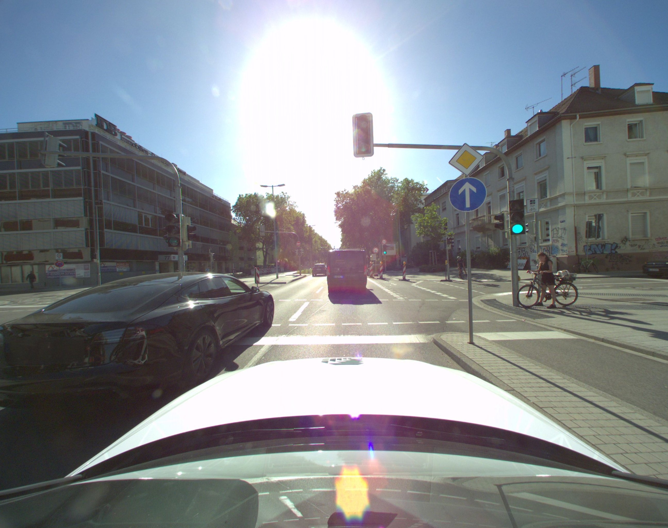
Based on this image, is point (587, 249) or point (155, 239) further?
point (155, 239)

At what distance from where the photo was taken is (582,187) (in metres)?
18.7

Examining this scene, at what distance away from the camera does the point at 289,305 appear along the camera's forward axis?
9.35m

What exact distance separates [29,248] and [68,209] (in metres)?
5.94

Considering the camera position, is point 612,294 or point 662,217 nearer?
point 612,294

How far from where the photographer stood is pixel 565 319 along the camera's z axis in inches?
239

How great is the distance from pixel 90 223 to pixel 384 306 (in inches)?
1370

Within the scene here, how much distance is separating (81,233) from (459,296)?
121 feet

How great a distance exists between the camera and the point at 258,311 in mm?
5477

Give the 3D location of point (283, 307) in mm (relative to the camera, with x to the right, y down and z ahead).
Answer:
(-1946, 1560, 8860)

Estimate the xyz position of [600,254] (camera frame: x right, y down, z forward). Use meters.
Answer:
(19.49, -0.58, 18.63)

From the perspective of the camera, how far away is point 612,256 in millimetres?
18576

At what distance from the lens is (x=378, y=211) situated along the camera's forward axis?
170ft

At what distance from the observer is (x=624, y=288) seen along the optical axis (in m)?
11.3

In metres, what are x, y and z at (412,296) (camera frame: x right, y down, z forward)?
(3.26, 1.49, 11.01)

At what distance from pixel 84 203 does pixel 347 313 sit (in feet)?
115

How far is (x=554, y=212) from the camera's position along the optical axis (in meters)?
20.1

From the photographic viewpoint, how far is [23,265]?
27991 millimetres

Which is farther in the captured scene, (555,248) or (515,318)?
(555,248)

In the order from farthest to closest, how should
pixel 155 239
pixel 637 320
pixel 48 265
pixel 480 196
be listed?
pixel 155 239 → pixel 48 265 → pixel 637 320 → pixel 480 196

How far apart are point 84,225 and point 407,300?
35.2 m

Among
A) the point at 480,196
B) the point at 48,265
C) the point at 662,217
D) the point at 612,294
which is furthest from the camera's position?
the point at 48,265

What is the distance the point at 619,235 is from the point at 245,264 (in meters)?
70.8
